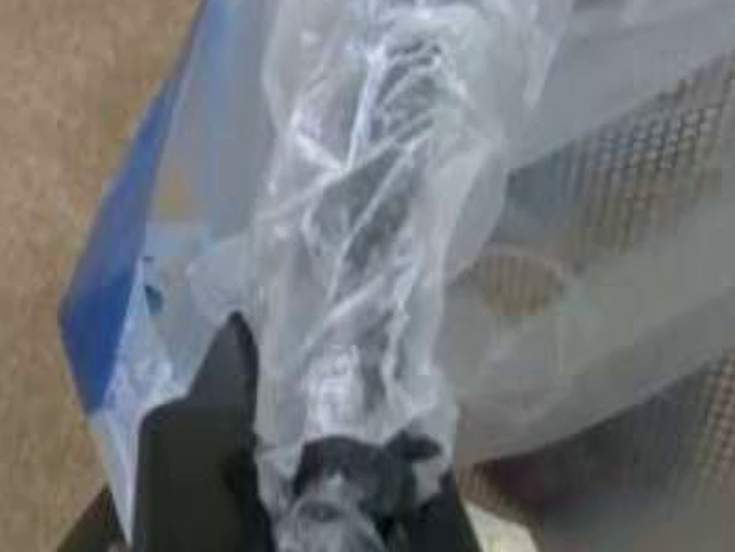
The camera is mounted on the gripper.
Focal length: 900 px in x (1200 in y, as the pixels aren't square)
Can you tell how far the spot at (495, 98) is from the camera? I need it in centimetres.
12.7
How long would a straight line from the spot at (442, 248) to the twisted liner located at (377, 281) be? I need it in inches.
0.4
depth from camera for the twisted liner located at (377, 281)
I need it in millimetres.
120
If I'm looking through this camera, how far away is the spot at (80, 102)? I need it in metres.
0.653
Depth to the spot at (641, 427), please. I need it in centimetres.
24.4
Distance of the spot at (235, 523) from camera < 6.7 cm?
no
